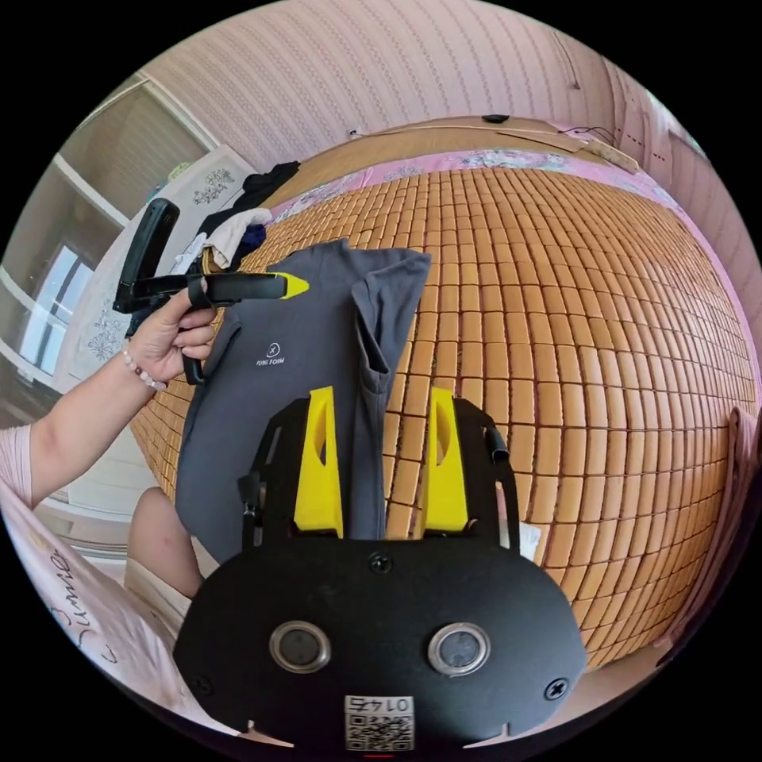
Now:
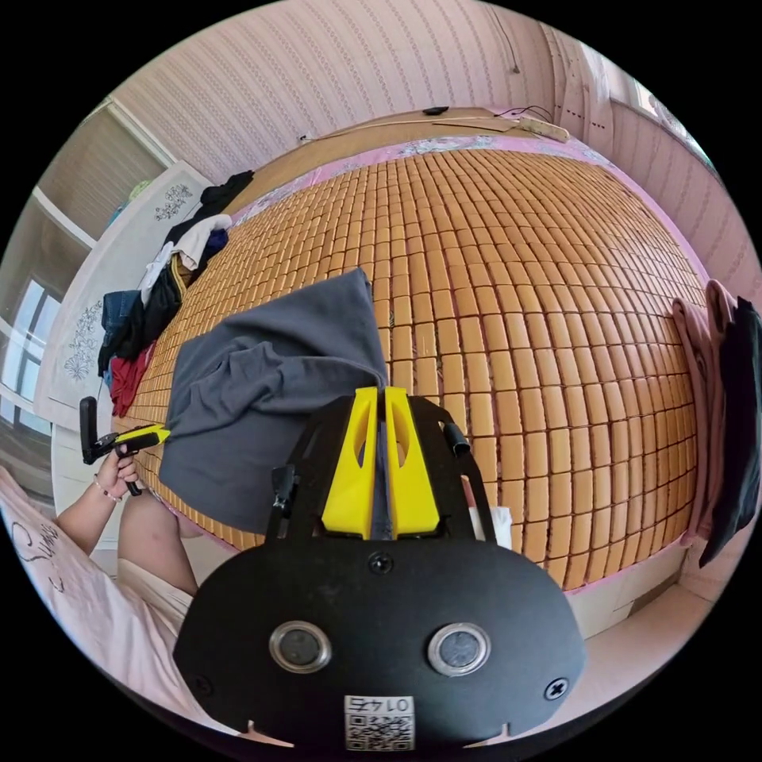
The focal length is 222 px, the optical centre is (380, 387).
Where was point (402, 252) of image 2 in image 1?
[474, 305]
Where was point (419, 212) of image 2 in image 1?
[495, 248]
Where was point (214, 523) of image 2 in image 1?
hidden
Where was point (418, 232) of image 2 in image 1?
[495, 279]
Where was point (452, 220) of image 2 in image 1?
[537, 268]
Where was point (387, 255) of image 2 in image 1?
[456, 305]
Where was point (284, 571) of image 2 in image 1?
on the gripper
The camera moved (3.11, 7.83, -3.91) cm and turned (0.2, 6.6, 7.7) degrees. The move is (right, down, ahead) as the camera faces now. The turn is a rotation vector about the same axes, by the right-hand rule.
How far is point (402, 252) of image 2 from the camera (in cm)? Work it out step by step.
Match in image 1: (474, 305)
Lens distortion: too large to triangulate
Depth ≈ 24.9 cm
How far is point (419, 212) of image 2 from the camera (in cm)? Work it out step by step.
Match in image 1: (495, 248)
Lens distortion: too large to triangulate
Depth ≈ 26.6 cm
